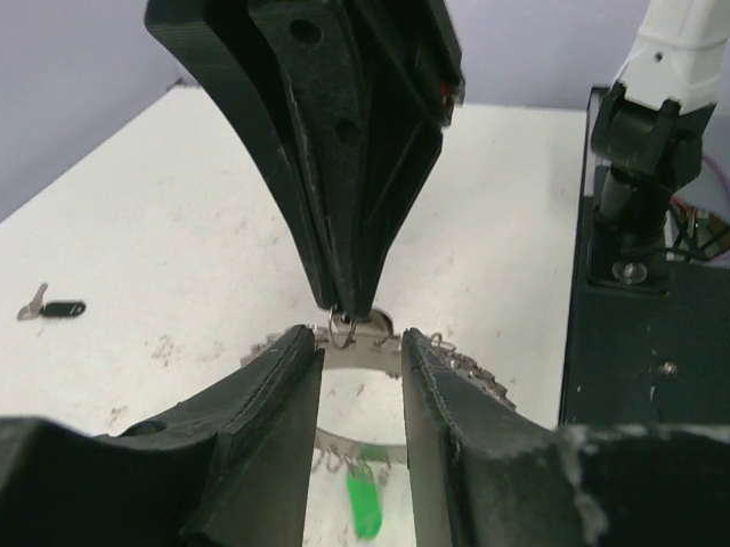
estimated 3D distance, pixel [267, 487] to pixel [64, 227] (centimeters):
65.1
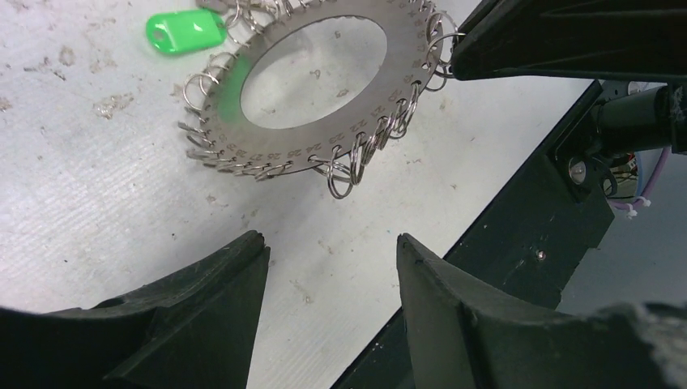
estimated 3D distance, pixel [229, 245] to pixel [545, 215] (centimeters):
33.8
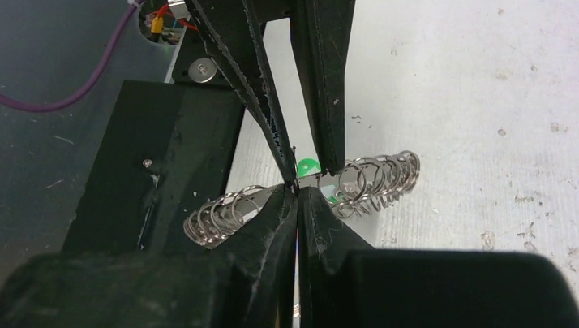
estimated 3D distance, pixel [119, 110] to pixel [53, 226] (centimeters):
12.5
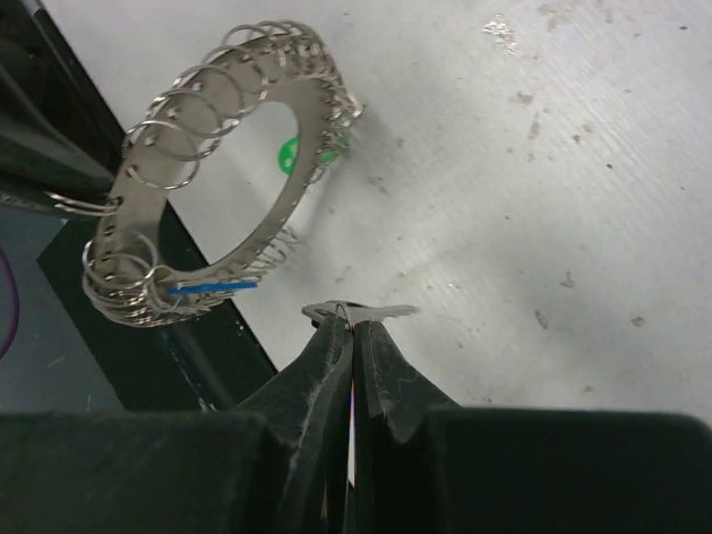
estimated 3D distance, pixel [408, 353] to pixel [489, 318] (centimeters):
5.2
